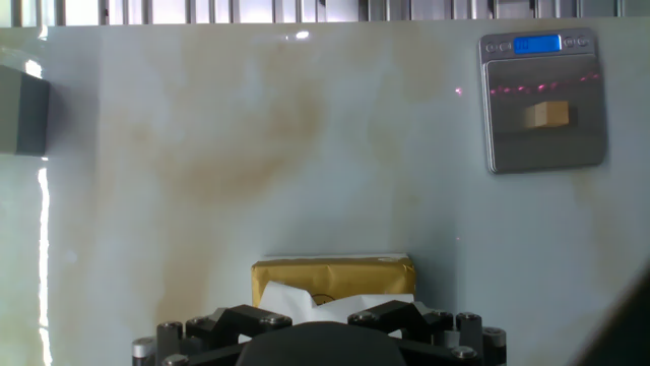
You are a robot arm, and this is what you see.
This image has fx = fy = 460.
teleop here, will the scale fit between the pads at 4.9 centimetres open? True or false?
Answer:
false
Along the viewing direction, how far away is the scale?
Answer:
40.8 centimetres.
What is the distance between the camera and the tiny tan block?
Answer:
Maybe 38.5 centimetres.
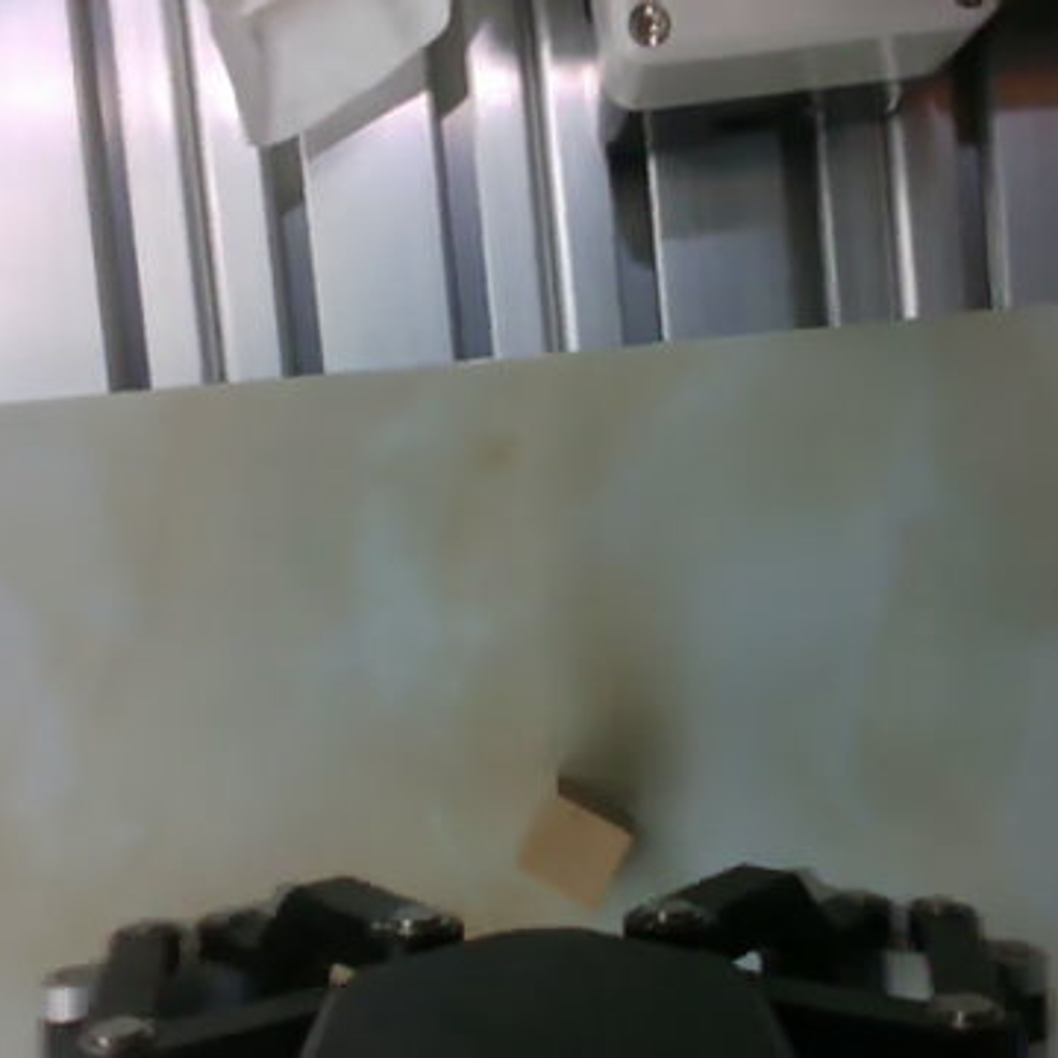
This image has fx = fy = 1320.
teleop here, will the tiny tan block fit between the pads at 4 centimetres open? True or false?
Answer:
true
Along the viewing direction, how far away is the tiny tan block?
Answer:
29.6 centimetres.
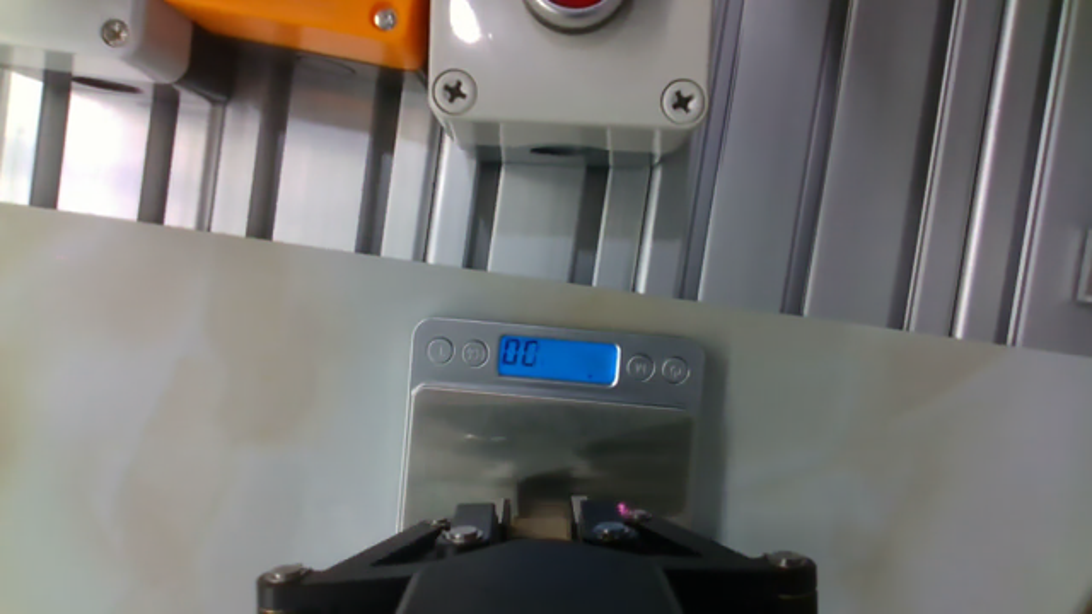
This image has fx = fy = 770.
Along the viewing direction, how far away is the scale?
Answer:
26.9 centimetres.
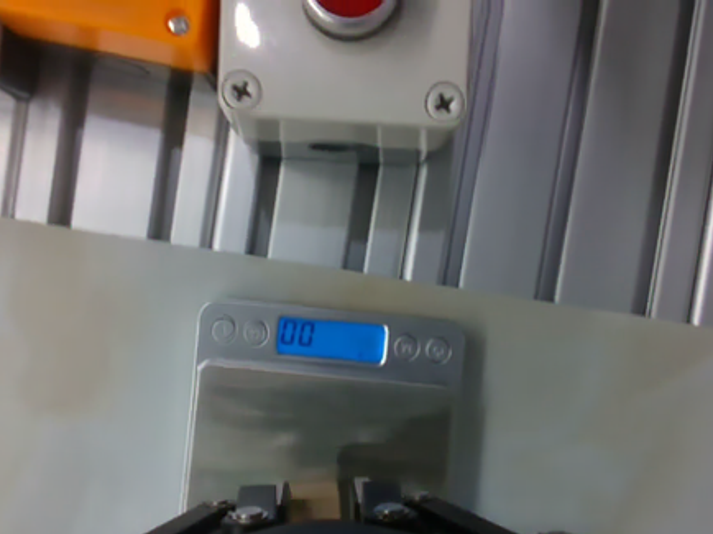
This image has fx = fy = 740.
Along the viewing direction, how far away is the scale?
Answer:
28.3 centimetres.
